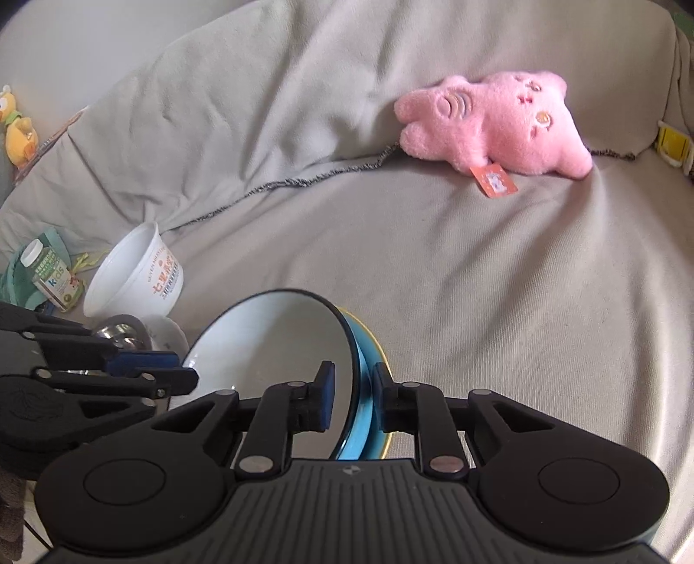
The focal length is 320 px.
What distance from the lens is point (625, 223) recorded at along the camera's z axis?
25.0cm

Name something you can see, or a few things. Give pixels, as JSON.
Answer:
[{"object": "blue yellow-rimmed plate", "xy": [374, 353]}]

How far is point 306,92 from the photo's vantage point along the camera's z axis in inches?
14.09

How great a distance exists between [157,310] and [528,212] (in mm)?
411

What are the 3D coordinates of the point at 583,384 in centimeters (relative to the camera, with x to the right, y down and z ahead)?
(17.0, 6.7, 18.7)

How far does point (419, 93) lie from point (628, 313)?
331 mm

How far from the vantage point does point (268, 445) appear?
2.47 inches

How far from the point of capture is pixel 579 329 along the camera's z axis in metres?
0.21

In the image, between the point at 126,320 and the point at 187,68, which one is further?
the point at 187,68

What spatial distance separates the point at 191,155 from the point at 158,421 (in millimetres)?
477

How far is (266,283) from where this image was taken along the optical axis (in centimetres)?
33.0

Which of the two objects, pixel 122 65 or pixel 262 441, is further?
pixel 122 65

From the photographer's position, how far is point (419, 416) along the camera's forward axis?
7.8cm

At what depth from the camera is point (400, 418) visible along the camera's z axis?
9.4 cm

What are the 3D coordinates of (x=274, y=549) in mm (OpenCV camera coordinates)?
(-11, 38, 36)

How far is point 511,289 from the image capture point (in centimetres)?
24.5

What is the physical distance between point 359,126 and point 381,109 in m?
0.04

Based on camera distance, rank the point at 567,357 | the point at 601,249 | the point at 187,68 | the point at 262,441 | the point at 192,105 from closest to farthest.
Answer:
the point at 262,441, the point at 567,357, the point at 601,249, the point at 187,68, the point at 192,105
